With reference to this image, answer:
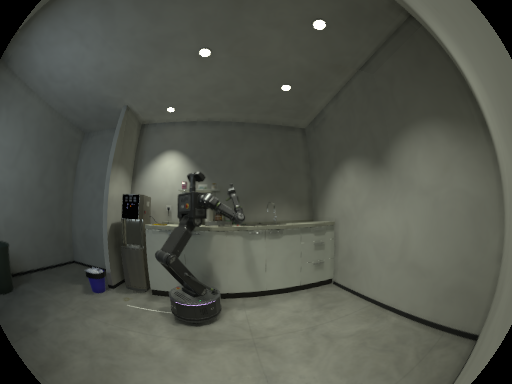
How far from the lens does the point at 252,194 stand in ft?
8.666

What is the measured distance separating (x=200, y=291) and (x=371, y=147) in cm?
217.8

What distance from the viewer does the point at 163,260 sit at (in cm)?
118.3

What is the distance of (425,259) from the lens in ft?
2.663

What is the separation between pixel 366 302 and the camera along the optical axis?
4.338ft

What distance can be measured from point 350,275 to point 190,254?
191.0 cm

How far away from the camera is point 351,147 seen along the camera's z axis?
5.928 feet

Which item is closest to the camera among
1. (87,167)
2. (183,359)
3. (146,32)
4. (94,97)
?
(183,359)

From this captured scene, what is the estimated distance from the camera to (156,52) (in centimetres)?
116.3

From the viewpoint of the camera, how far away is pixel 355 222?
5.739 feet

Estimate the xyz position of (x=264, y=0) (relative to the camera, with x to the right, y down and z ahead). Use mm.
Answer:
(67, -1516, 767)

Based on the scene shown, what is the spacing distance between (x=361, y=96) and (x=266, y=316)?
8.339 feet

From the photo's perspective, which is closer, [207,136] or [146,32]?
[146,32]

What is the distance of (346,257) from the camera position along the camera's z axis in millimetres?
1847

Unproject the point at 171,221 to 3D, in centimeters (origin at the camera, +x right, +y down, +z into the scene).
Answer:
(-125.7, 43.9, 235.3)

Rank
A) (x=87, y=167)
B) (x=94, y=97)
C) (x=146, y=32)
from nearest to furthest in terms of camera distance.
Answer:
(x=146, y=32), (x=94, y=97), (x=87, y=167)

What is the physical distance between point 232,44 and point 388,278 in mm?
2692

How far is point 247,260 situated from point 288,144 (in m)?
2.005

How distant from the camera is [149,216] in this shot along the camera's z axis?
6.762ft

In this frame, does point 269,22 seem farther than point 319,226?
No

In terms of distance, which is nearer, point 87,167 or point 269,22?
point 269,22

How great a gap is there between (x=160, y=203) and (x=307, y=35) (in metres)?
2.828

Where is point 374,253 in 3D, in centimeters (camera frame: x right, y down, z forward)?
(120.4, 62.5, 140.4)
